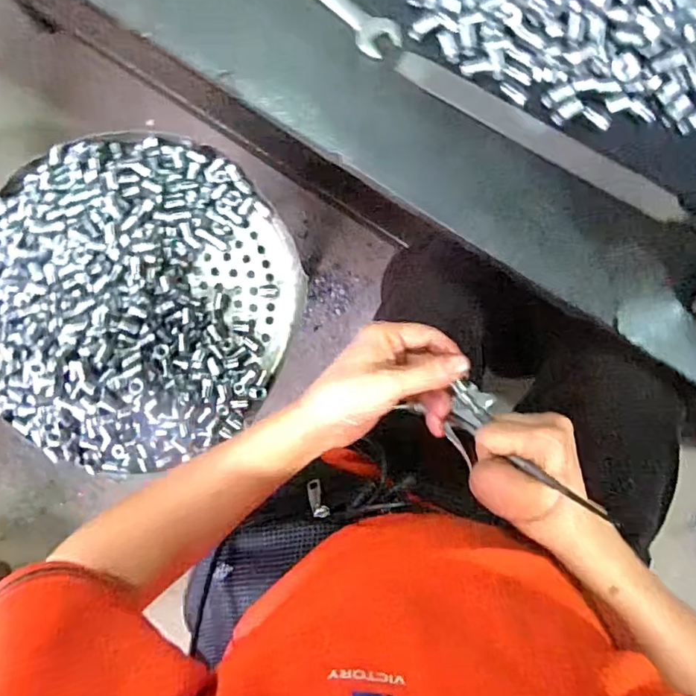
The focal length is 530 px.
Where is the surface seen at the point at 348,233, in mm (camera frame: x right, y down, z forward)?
(1, -227, 1040)

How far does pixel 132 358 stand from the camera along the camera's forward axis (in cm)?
56.7

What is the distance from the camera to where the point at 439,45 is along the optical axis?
42.5 cm

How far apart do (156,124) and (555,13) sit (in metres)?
0.879

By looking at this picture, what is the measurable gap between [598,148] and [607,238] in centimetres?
7.5

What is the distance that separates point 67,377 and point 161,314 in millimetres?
116

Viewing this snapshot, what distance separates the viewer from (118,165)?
0.610 m

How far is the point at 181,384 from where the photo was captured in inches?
23.25

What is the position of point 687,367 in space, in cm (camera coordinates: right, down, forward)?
(27.0, 1.5, 41.7)

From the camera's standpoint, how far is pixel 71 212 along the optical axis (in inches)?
23.07

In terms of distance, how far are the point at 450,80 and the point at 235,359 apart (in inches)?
14.53

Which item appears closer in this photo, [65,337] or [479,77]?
[479,77]

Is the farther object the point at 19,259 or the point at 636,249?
the point at 19,259

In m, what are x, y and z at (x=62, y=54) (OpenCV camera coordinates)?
(-0.565, -0.582, 1.047)

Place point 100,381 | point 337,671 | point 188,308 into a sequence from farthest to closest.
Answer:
1. point 188,308
2. point 100,381
3. point 337,671

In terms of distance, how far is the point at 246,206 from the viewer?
0.633m

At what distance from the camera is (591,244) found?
1.404 ft

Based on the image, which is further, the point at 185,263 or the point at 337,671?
the point at 185,263

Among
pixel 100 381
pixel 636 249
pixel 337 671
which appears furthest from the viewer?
pixel 100 381

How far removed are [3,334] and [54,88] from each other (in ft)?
2.395

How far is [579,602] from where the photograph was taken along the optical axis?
351 millimetres

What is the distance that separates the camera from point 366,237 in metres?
1.038
